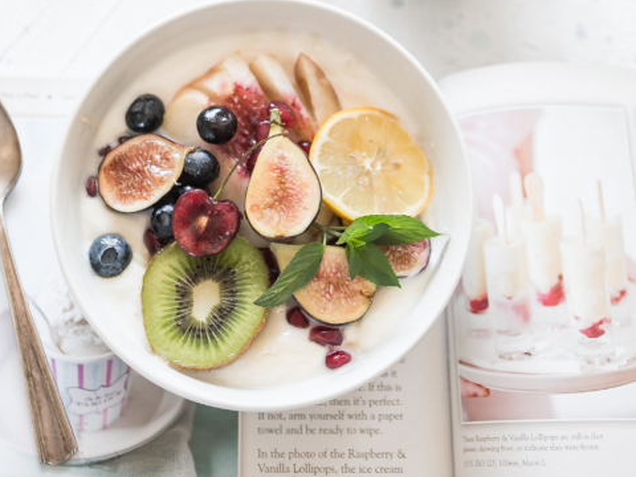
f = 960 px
Find the depth of the white ceramic bowl @ x=241, y=24. (Unit: cm) Reply in plain English.
I'd estimate 39.7 cm.
depth of the fruit bowl with fruit @ x=261, y=204
(Unit: cm) Reply in plain English.
Somewhere near 37.2 cm.
How far apart, point to point, are the point at x=400, y=89 and the point at x=443, y=151? (Unit: cm) Reply in plain English.
The distance is about 3.2 cm.
Estimate depth: the point at x=443, y=151. (Unit: cm) Reply in plain English.
It's 38.8 cm away.
Estimate the real-world distance between the white ceramic bowl @ x=241, y=24 and the magazine page @ x=172, y=443. (Unit: cm) Reply in plain English.
~17.9 cm
Tell me the distance from the viewpoint to the magazine page @ x=172, y=443. (Unit: cm) Reply in plain English.
40.8 cm.
Looking at this photo, what's the depth of the point at x=383, y=109? (Unit: cm) Reply in plain English.
About 39.8 cm.
